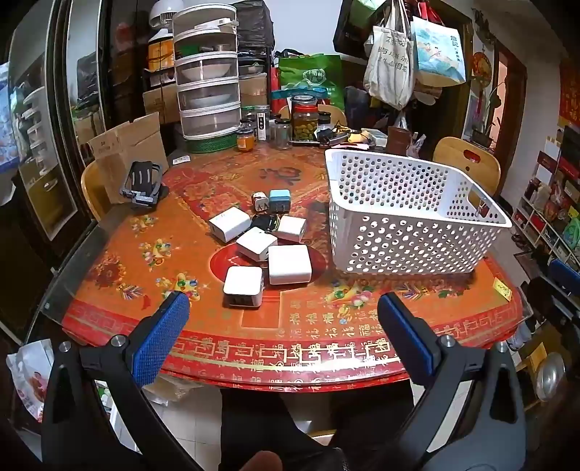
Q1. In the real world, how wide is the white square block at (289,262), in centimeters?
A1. 5.7 cm

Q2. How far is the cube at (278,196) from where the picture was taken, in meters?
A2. 0.446 m

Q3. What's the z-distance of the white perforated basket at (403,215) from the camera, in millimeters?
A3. 225 mm

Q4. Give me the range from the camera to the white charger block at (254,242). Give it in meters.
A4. 0.344 m

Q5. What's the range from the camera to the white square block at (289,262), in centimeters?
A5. 30.2 cm

